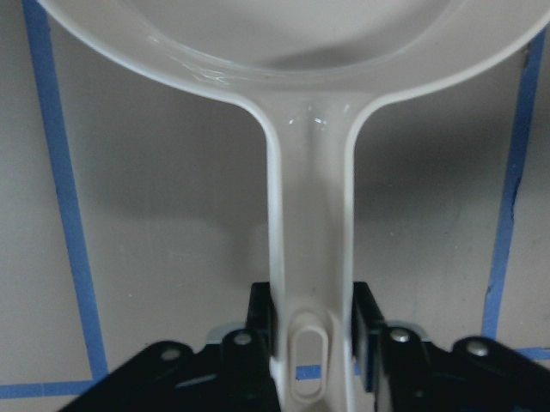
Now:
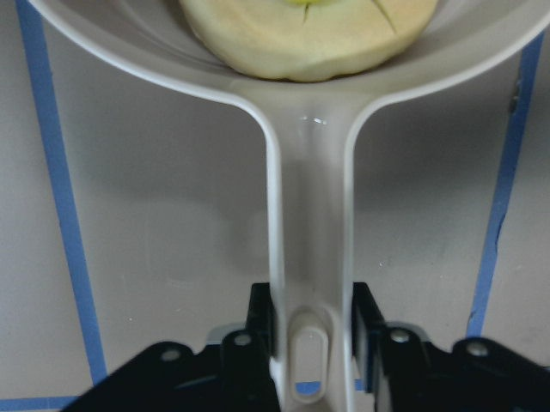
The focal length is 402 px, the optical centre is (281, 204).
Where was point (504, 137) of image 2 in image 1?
[515, 96]
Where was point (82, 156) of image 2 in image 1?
[81, 121]
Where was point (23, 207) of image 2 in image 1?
[20, 176]
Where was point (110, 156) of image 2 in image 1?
[109, 121]
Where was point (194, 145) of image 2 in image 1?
[196, 108]
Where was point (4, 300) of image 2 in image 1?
[0, 278]
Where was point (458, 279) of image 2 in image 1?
[473, 250]
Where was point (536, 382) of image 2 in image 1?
on the gripper
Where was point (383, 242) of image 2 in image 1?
[394, 210]
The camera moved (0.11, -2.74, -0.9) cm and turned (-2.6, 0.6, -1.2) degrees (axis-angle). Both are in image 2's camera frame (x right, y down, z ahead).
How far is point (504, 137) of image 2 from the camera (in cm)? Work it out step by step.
Same point in image 1: (515, 96)
Lens distortion: small
Without the rotation = (515, 96) rotated by (2.6, -0.6, 1.2) degrees = (515, 82)
Shift in y = 82 − 137 = -55 px
Pixels from centre = 82 − 204 = -122 px
Depth = (focal length × move down − pixels from centre × move ahead) / shift = (402 × (-2.74) − (-122) × (-0.9)) / (-55) = (-1101.48 − 109.8) / (-55) = -1211.28 / (-55) = 22.0 cm
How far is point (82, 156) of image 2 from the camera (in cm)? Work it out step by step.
Same point in image 1: (81, 121)
Lens distortion: small
Without the rotation = (81, 121) rotated by (2.6, -0.6, 1.2) degrees = (76, 97)
Shift in y = 97 − 156 = -59 px
Pixels from centre = 97 − 204 = -107 px
Depth = (focal length × move down − pixels from centre × move ahead) / shift = (402 × (-2.74) − (-107) × (-0.9)) / (-59) = (-1101.48 − 96.3) / (-59) = -1197.78 / (-59) = 20.3 cm
